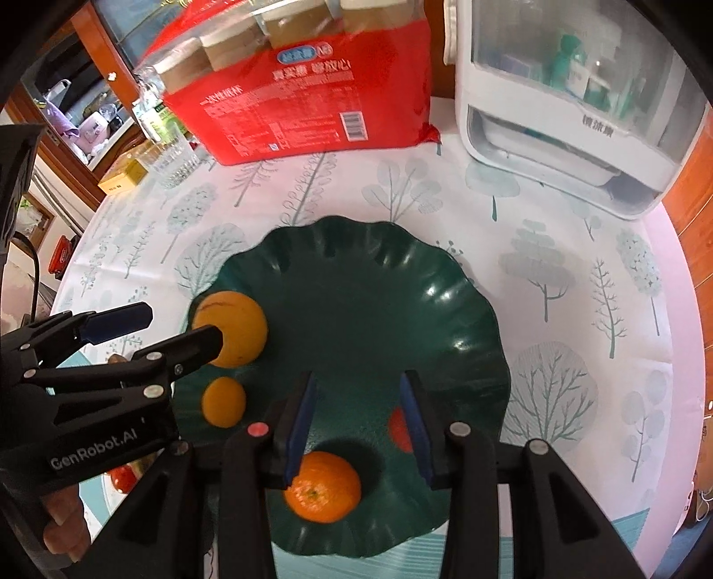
Input: Could you estimate how far the spot at column 432, row 388 is from the camera (centimetres)?
Output: 16.2
Input: Between the spot at column 518, row 130 and the spot at column 266, row 215, how far is it (centimetres)?
Output: 26.7
Input: Find the real distance, not the image one, between the spot at column 335, row 364 and the spot at column 144, row 355. Give it in centimetres.
Output: 12.2
Input: The spot at column 568, row 332 and the spot at column 432, row 388: distance (centimetres)?
Output: 12.2
Input: distance camera the spot at column 568, row 332
Give it in centimetres.
Output: 16.6
Input: How much more distant from the viewpoint is the spot at column 266, row 215 than the spot at column 518, row 130 (centimetres)?
Output: 7.5
